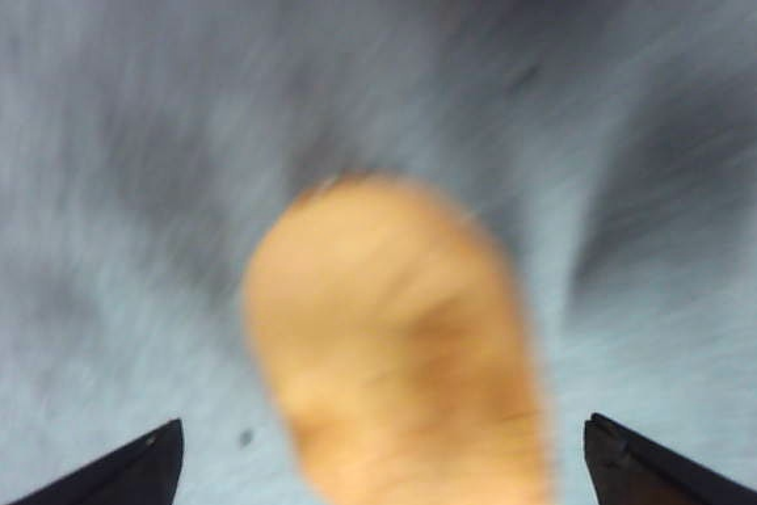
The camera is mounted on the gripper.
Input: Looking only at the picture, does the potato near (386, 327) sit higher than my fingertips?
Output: Yep
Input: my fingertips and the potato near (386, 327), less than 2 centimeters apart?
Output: Nope
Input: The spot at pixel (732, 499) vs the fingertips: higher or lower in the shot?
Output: Lower
